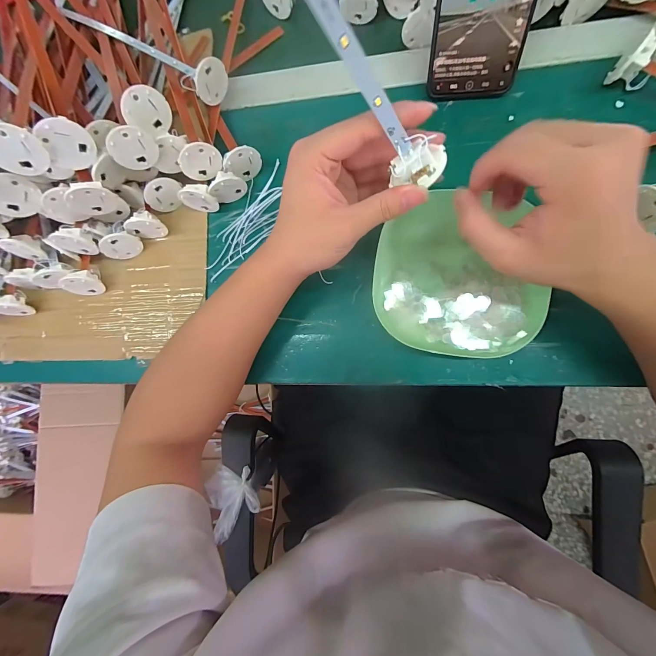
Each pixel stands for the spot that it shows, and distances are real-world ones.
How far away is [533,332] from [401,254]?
0.132m

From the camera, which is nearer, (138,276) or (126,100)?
(126,100)

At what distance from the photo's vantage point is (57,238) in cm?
29.6

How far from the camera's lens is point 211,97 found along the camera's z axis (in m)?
0.315

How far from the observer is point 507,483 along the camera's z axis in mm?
441

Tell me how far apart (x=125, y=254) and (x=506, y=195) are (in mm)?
370

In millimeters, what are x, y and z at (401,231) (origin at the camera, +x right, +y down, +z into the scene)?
(72, -94, 300)

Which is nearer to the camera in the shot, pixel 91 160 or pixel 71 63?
pixel 91 160

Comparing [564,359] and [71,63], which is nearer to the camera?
[564,359]

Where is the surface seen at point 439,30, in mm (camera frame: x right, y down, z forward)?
(96, -257, 266)

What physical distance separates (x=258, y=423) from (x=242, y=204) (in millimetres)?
323

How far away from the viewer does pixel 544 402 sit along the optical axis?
0.477 meters

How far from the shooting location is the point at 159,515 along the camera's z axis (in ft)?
0.713

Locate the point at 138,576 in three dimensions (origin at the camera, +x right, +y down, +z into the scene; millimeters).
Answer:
(-115, 151, 187)

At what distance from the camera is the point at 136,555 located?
197mm

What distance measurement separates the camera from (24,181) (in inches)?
10.33

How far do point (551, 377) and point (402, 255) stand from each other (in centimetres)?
17.2

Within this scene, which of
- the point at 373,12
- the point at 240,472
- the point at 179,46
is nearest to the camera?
the point at 373,12

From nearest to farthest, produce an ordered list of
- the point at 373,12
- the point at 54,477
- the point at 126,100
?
the point at 126,100, the point at 373,12, the point at 54,477

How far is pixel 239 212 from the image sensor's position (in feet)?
1.082

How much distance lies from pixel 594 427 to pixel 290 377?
1.006m

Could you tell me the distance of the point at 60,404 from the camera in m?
0.774

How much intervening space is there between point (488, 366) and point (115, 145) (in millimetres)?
377
